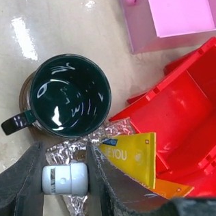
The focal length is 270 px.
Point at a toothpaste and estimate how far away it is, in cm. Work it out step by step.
Pixel: (64, 180)
Edge pixels: (65, 165), (65, 195)
Apparent size = 195 − 165 = 30 px
Physical size ≈ 1.3 cm
Distance from the camera = focal length × physical size / apparent size = 270 × 1.3 / 30 = 11.7 cm
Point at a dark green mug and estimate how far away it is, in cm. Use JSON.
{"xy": [66, 94], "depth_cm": 35.6}
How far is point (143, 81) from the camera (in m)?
0.423
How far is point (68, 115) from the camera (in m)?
0.356
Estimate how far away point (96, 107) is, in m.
0.313
